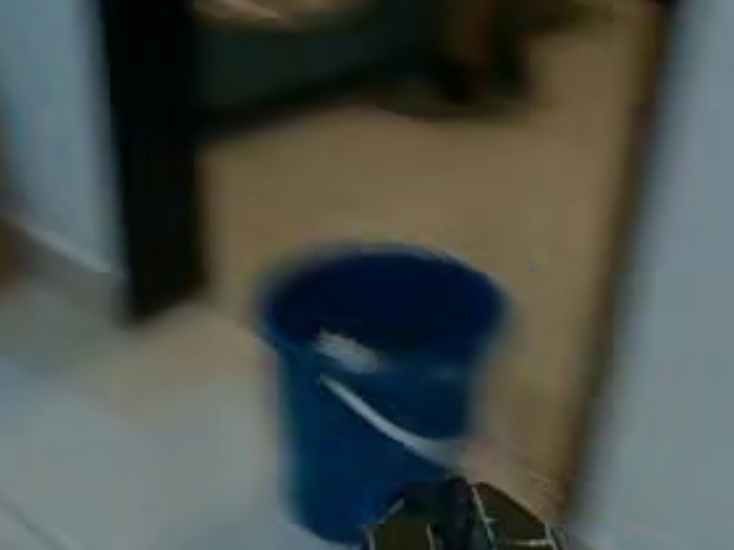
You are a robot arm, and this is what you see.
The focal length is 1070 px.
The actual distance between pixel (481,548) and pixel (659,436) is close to 95.1 cm.
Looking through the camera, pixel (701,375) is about 94.1 cm away.
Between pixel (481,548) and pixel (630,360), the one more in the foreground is pixel (481,548).
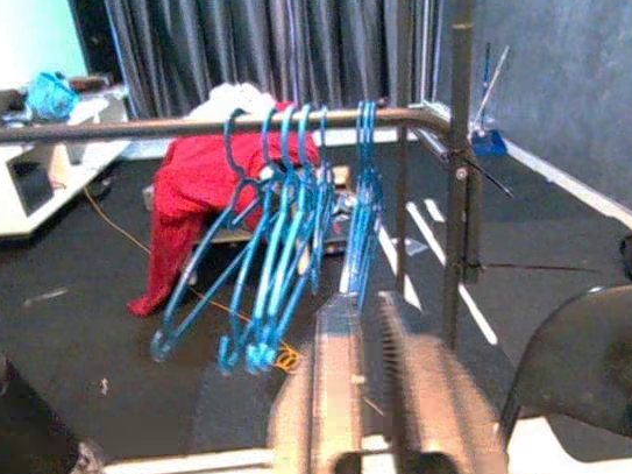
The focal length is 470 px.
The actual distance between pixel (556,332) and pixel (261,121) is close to 40.2 cm.
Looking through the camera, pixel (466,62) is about 45.9 cm away.
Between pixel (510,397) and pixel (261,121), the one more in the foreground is pixel (261,121).
